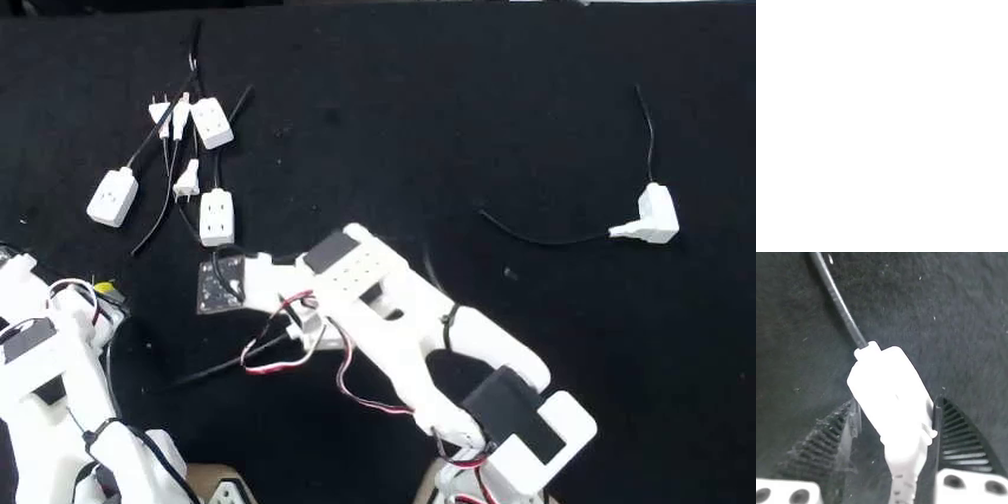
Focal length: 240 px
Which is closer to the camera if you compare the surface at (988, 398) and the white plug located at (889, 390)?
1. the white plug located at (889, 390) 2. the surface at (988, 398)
1
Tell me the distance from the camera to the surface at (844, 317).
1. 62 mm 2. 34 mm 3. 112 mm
3
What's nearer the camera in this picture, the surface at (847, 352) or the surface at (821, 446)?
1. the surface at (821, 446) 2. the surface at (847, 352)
1
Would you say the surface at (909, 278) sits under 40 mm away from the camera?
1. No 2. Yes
1
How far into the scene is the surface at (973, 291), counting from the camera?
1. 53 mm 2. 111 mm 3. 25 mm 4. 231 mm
2
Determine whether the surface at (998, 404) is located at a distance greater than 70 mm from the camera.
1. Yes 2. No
1
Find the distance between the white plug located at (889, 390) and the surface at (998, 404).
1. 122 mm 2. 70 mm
2
